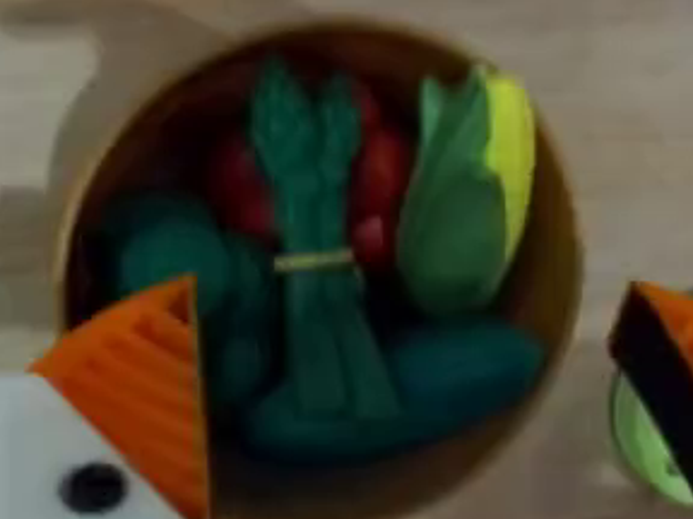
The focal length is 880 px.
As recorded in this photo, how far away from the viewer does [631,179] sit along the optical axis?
1.188ft

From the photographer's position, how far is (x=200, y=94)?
0.224 metres

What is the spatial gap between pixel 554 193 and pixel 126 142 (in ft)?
0.368

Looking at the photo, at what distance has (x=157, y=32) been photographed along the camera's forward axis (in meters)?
0.289

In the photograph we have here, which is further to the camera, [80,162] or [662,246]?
[662,246]

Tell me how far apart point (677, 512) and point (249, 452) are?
0.745 ft

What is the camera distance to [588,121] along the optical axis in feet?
1.151

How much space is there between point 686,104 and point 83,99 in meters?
0.231

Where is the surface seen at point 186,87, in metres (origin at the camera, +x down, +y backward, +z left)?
(-0.042, -0.209, 0.039)

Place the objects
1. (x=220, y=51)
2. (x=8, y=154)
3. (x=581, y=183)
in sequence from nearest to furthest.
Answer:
(x=220, y=51) < (x=8, y=154) < (x=581, y=183)

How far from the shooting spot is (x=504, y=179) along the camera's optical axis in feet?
0.712

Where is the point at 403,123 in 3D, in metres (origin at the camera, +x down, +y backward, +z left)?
(-0.039, -0.260, -0.016)

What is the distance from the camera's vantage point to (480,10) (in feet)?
1.076

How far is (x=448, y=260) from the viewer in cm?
23.9

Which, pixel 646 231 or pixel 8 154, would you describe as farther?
pixel 646 231

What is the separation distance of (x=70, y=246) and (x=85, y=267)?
2.1cm

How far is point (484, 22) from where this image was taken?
1.081 feet

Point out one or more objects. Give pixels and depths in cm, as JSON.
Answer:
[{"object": "bucket", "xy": [552, 308], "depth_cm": 25.1}]
